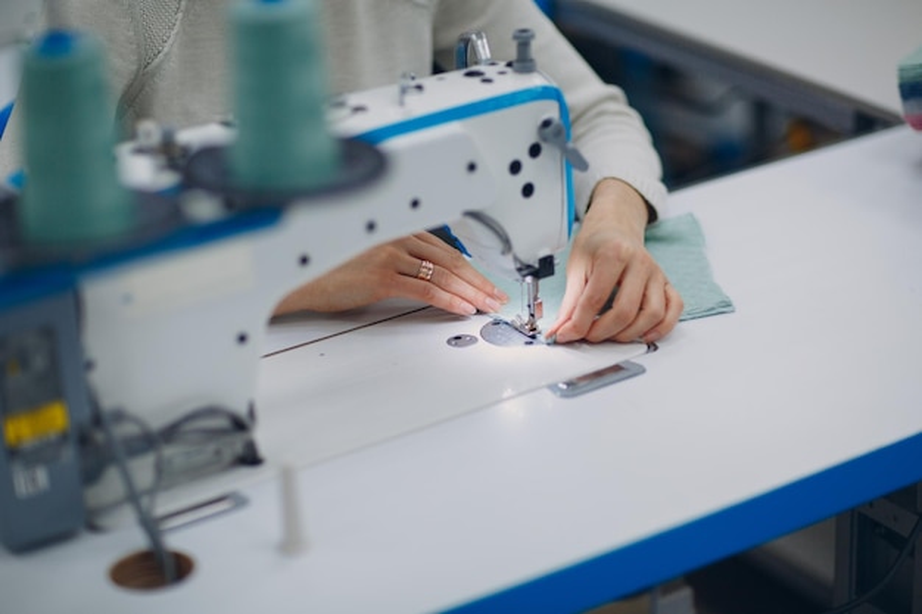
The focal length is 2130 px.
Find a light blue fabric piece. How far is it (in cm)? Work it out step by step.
Location: (670, 258)
Edges: (508, 293), (709, 264)
Size in the image = sqrt((709 - 508)^2 + (293 - 264)^2) = 203 px
Actual size: about 16.7 cm
Distance from the camera = focal length * actual size / size in the image = 2130 * 16.7 / 203 = 175.2 cm
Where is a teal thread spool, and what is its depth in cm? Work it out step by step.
Location: (69, 145)
Edges: (61, 31), (77, 242)
Size in the image = sqrt((77 - 61)^2 + (242 - 31)^2) = 212 px
Actual size: about 12.6 cm
Distance from the camera = focal length * actual size / size in the image = 2130 * 12.6 / 212 = 126.6 cm
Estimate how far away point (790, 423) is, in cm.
152.2
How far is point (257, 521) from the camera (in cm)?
144.7
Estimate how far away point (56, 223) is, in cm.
128.1
